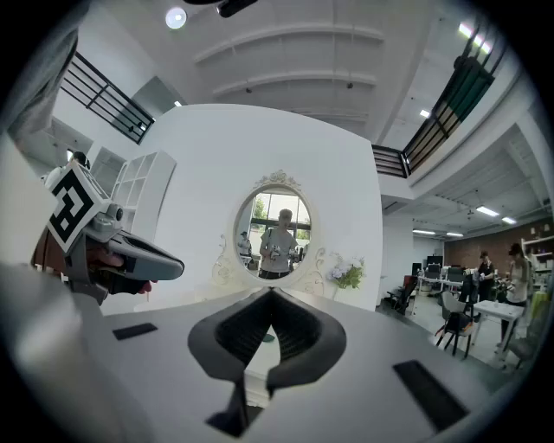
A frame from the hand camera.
From the lens, the surface at 338,296 is about 57.4 cm away.
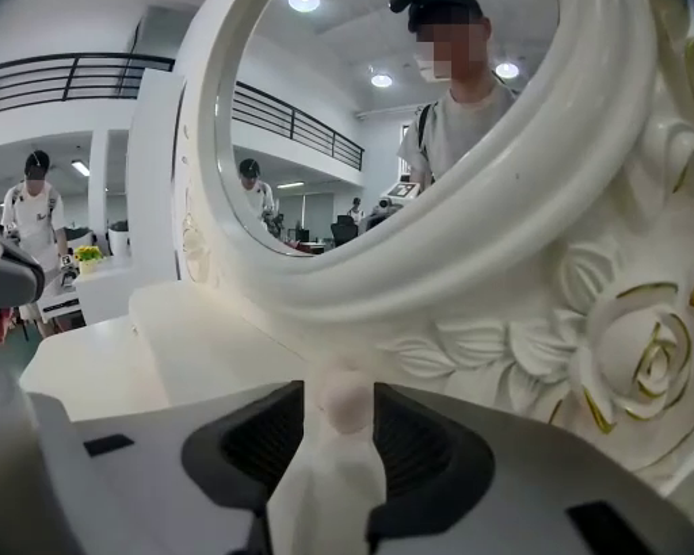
From the lens, the surface at 340,389 is about 12.1 cm away.
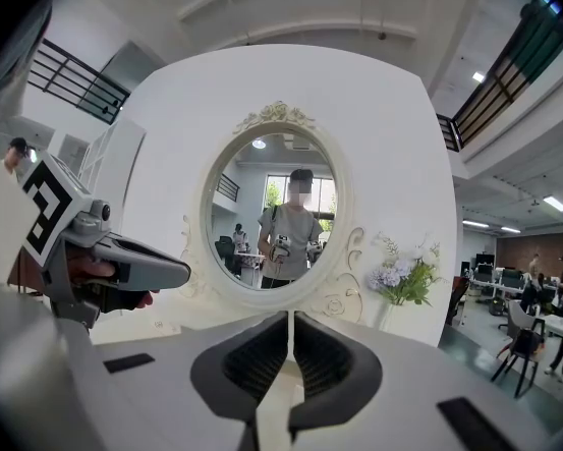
From the lens, the surface at 288,145 is about 52.3 cm away.
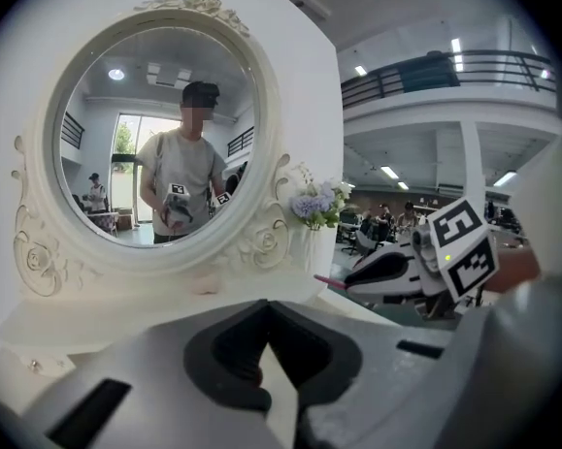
From the lens, the surface at 283,106 is about 33.9 cm away.
